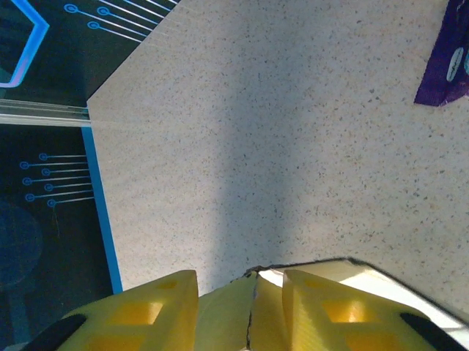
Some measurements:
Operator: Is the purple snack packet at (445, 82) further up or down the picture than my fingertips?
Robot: Up.
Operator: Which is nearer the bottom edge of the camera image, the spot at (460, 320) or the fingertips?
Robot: The spot at (460, 320).
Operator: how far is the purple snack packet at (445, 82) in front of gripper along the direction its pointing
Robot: Approximately 16.6 centimeters.
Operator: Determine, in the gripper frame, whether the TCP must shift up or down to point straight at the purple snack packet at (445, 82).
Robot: Up.
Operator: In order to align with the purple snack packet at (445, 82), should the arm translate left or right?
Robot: Right.
